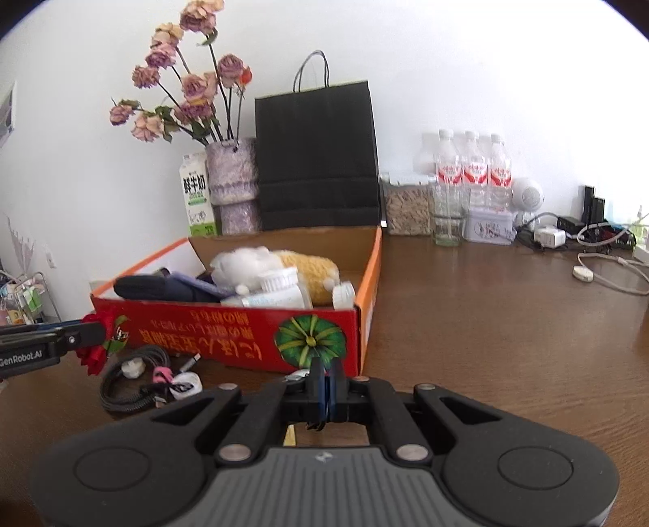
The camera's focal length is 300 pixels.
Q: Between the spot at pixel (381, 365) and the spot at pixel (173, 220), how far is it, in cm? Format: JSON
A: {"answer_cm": 82.0}
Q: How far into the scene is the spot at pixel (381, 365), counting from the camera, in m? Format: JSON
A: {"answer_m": 0.262}
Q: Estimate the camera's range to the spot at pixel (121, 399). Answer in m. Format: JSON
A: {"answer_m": 0.218}
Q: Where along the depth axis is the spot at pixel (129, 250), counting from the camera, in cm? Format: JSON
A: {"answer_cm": 92.2}
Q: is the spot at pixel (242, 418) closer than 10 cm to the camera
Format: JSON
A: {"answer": true}
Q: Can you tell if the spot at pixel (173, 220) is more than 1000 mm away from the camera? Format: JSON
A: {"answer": false}
